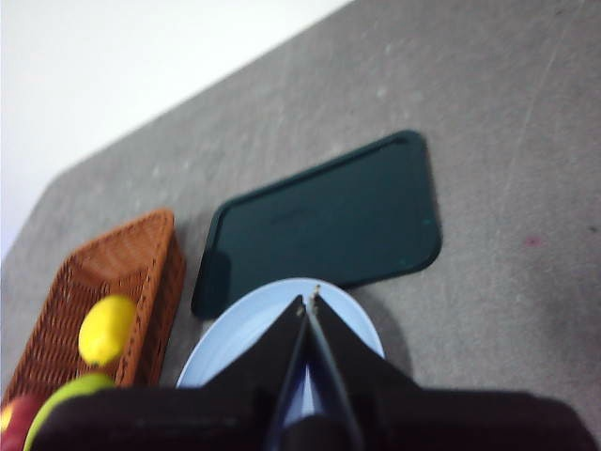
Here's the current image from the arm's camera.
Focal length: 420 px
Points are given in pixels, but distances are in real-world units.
What distance separates point (181,247) from point (549,76)?
17.1 inches

Report the depth value at point (232,221).
19.6 inches

what is distance of point (63,331) to the camera
19.6 inches

Is point (181,247) set back farther from the camera than point (549,76)? (Y/N)
Y

how far apart point (63,331) and point (229,231)
8.9 inches

What is the depth value of point (161,229)?
18.2 inches

Which has more distance from the camera: point (229,231) or point (202,178)?
point (202,178)

